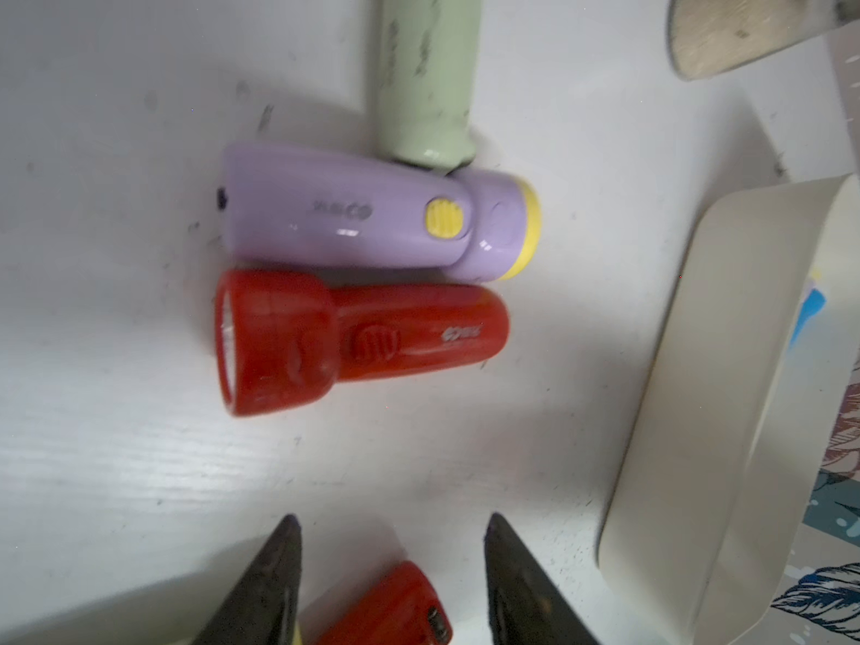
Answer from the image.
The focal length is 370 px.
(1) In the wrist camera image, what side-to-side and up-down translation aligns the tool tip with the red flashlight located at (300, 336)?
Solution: Left by 27 millimetres / up by 34 millimetres
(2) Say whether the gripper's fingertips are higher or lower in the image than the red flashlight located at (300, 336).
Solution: Lower
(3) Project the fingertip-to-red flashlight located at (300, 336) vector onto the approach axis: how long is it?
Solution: About 35 millimetres
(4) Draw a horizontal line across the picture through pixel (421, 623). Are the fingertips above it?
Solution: Yes
